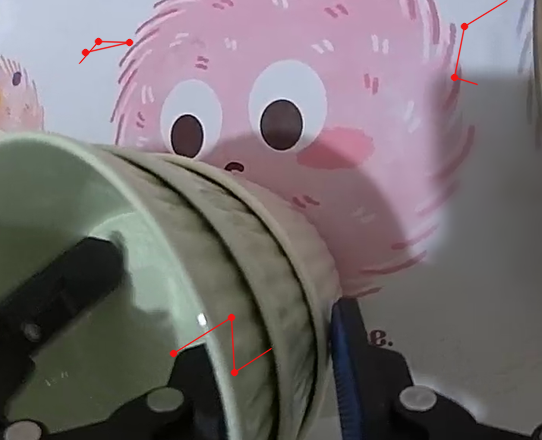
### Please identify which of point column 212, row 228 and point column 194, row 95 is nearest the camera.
point column 212, row 228

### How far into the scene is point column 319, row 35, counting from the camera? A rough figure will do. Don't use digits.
seventeen centimetres

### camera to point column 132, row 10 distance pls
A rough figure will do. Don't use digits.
twenty-one centimetres

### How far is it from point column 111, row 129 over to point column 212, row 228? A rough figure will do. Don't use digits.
fifteen centimetres

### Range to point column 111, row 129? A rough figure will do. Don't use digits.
twenty-two centimetres

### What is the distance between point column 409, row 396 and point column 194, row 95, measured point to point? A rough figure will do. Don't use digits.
sixteen centimetres

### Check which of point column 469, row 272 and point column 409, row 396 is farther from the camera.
point column 469, row 272

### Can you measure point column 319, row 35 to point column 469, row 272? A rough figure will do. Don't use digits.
eleven centimetres

